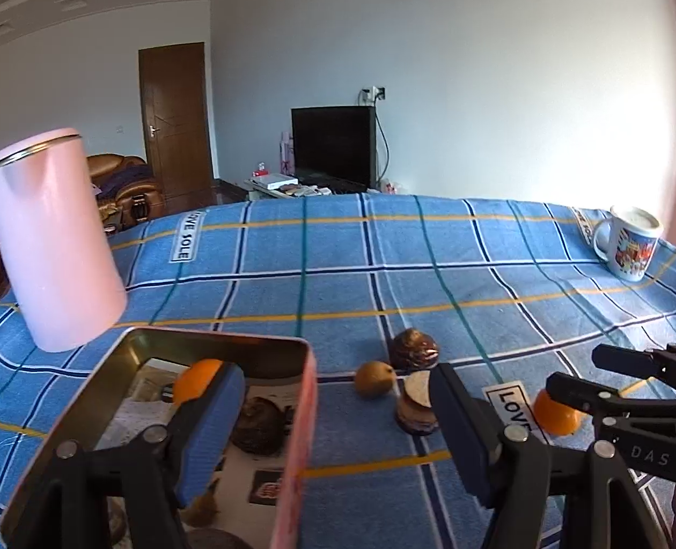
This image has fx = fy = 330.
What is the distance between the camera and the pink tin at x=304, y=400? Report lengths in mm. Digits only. 168
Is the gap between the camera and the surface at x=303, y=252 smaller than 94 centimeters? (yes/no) yes
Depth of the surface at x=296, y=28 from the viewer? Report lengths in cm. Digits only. 191.3
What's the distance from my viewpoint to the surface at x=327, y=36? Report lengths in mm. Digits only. 1714
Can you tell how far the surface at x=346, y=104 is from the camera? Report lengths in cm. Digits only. 181.3
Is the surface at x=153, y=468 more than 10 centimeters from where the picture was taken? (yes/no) no
